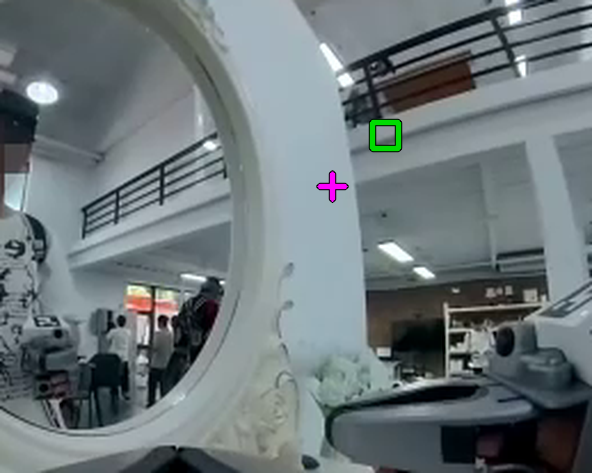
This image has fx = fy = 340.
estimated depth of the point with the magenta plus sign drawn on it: 0.99m.
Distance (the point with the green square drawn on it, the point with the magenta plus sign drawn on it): 2.63m.
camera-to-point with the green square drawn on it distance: 3.38m.
